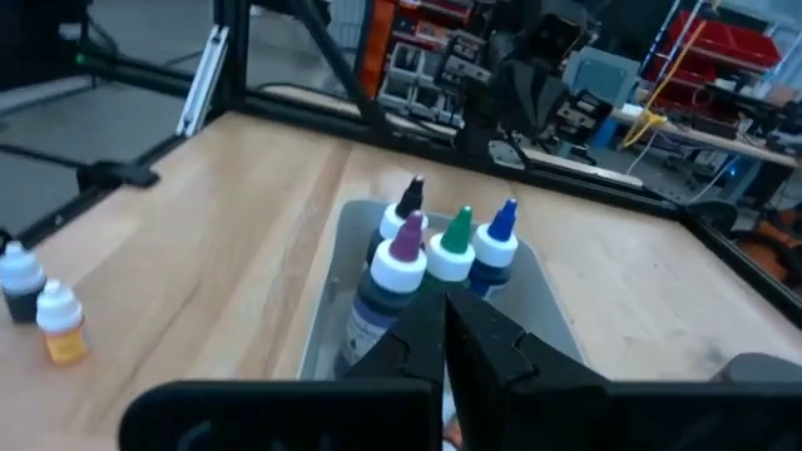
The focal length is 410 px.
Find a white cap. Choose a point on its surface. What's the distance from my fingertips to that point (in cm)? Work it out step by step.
Where the fingertips would meet: at (441, 296), depth ~ 10.9 cm
White cap: at (20, 268), depth ~ 21.3 cm
Forward = object depth - fingertip depth = 21.3 - 10.9 = 10.4 cm
Right of the fingertips ~ -21.3 cm
Down from the fingertips ~ 0.3 cm
Total distance = sqrt(forward**2 + right**2 + down**2) = sqrt(10.4**2 + (-21.3)**2 + 0.3**2) = 23.7 cm
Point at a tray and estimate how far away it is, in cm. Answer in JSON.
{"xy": [528, 302], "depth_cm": 27.3}
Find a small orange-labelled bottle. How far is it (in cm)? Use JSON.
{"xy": [59, 308], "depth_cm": 20.1}
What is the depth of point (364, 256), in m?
0.295
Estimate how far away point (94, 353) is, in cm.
22.5
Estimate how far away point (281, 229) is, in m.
0.366
